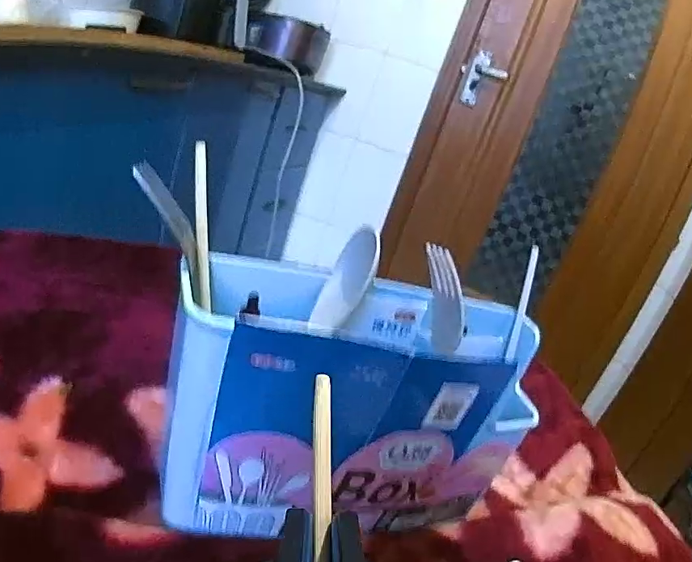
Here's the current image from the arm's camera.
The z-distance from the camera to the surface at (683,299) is 1232 millimetres.
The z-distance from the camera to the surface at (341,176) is 1586 millimetres.
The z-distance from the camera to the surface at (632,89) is 1254 millimetres.
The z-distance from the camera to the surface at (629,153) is 1313 millimetres.
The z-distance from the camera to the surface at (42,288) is 341 millimetres.
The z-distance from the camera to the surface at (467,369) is 193 millimetres.
